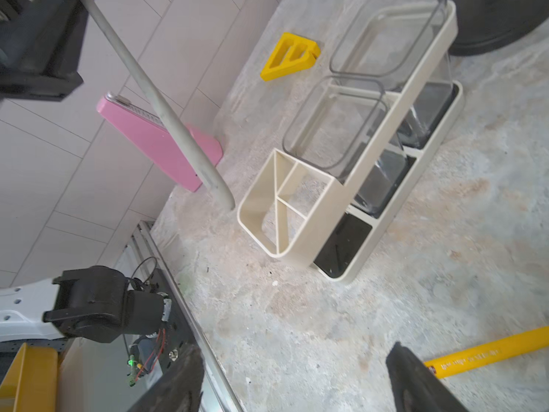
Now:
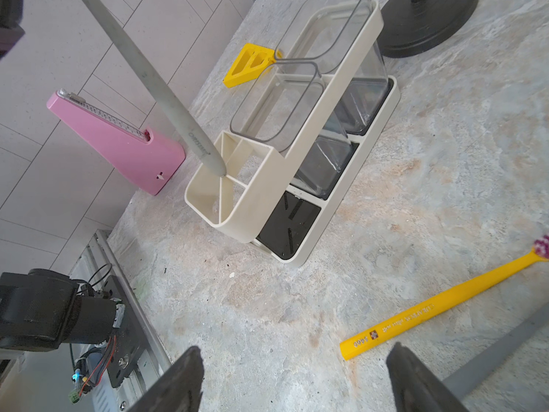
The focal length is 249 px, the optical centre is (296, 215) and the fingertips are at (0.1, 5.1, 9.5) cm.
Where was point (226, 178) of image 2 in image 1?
[281, 203]
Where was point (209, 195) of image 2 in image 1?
[259, 212]
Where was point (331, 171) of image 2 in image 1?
[384, 187]
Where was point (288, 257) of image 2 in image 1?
[337, 275]
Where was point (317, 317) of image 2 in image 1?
[366, 339]
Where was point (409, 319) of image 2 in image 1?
[472, 360]
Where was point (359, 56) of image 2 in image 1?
[428, 70]
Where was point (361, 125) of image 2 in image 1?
[419, 137]
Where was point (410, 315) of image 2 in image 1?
[474, 356]
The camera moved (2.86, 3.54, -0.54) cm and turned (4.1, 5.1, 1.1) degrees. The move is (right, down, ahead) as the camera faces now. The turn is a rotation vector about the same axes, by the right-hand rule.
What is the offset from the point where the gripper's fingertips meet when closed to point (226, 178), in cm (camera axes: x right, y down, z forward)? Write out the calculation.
In image 1: (281, 203)
Lens distortion: small
Corrected for the turn = (281, 203) rotated by (-4.1, -5.1, -1.1) degrees = (259, 221)
Shift in y = 221 − 178 = 43 px
Pixels from centre = 221 − 215 = 6 px
Depth = (focal length × move down − pixels from centre × move ahead) ÷ shift = (249 × 3.54 − 6 × (-0.54)) ÷ 43 = (881.46 − (-3.24)) ÷ 43 = 884.7 ÷ 43 = 20.6 cm
Right of the camera ≈ -5.7 cm
Down from the camera ≈ -2.8 cm
Offset = (right, down, depth) − fingertips = (-5.7, -2.8, 20.6) − (0.1, 5.1, 9.5) = (-5.8, -7.9, 11.1) cm
Would closing now pinch that exact spot? no
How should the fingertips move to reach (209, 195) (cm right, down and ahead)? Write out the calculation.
In image 1: (259, 212)
Lens distortion: small
Corrected for the turn = (259, 212) rotated by (-4.1, -5.1, -1.1) degrees = (236, 231)
Shift in y = 231 − 195 = 36 px
Pixels from centre = 231 − 215 = 16 px
Depth = (focal length × move down − pixels from centre × move ahead) ÷ shift = (249 × 3.54 − 16 × (-0.54)) ÷ 36 = (881.46 − (-8.64)) ÷ 36 = 890.1 ÷ 36 = 24.7 cm
Right of the camera ≈ -8.6 cm
Down from the camera ≈ -1.8 cm
Offset = (right, down, depth) − fingertips = (-8.6, -1.8, 24.7) − (0.1, 5.1, 9.5) = (-8.7, -6.9, 15.2) cm
Would closing now pinch that exact spot? no
